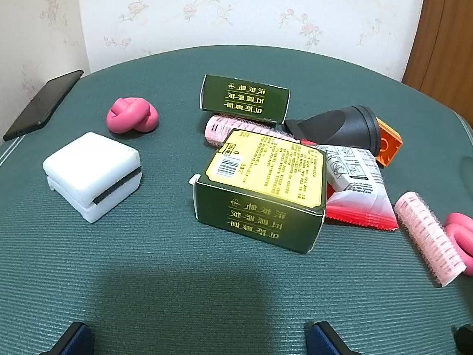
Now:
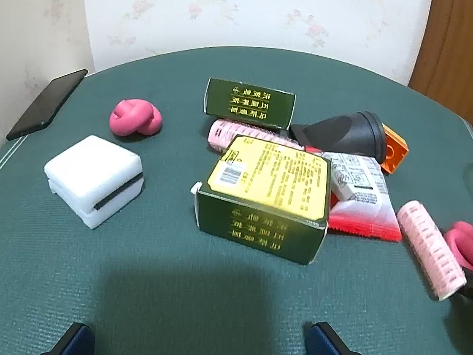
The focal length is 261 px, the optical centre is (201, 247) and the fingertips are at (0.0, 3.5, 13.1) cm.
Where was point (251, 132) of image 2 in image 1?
[247, 127]
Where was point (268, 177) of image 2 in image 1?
[265, 168]
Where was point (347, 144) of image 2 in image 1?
[342, 137]
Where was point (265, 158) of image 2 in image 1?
[261, 150]
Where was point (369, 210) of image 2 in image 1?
[365, 200]
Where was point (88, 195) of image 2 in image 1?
[87, 190]
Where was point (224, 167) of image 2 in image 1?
[221, 159]
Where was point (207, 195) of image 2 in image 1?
[206, 186]
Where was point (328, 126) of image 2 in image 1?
[323, 121]
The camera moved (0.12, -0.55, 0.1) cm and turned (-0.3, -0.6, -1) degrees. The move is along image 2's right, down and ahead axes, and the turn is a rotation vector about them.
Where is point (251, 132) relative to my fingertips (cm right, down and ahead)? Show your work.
In image 1: (247, 127)
Lens distortion: too large to triangulate
Depth ≈ 18.0 cm
Right of the camera ≈ 3.8 cm
Down from the camera ≈ -8.6 cm
Offset = (right, down, depth) - fingertips = (3.8, -8.6, 18.0) - (0.0, 3.5, 13.1) = (3.8, -12.1, 4.9) cm
Between the fingers? no
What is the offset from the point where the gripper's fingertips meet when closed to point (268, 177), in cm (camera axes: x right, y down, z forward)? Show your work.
In image 1: (265, 168)
Lens distortion: small
Without the rotation = (265, 168) rotated by (0.3, 0.6, 1) degrees = (269, 167)
Disparity in y = 167 - 177 = -10 px
Pixels from centre = 167 - 247 = -80 px
Depth = (focal length × move down - pixels from centre × move ahead) / disparity = (261 × (-0.55) - (-80) × 0.1) / (-10) = (-143.55 - (-8)) / (-10) = -135.55 / (-10) = 13.6 cm
Right of the camera ≈ 3.7 cm
Down from the camera ≈ -3.8 cm
Offset = (right, down, depth) - fingertips = (3.7, -3.8, 13.6) - (0.0, 3.5, 13.1) = (3.7, -7.3, 0.5) cm
Between the fingers? no
